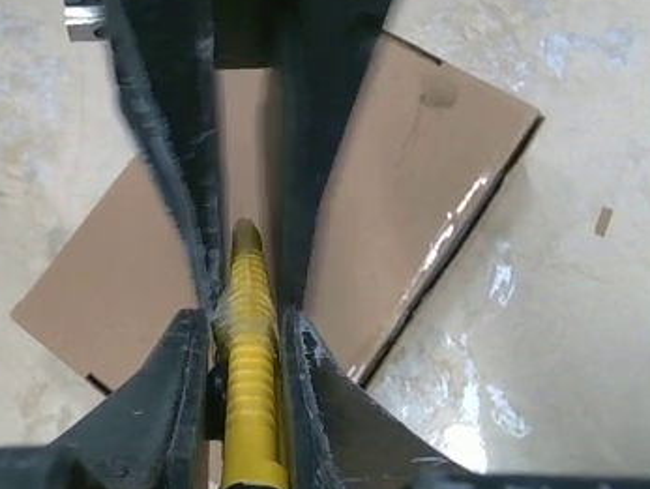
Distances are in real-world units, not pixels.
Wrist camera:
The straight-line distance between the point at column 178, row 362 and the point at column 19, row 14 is 52.0 centimetres.
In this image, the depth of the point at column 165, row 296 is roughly 39.8 centimetres.
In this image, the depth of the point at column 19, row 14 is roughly 54.4 centimetres.
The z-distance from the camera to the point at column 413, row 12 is 50.9 centimetres.
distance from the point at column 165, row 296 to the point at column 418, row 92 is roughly 18.2 centimetres
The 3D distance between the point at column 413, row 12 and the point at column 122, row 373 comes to 30.8 centimetres.
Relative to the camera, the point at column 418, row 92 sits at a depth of 42.1 centimetres.
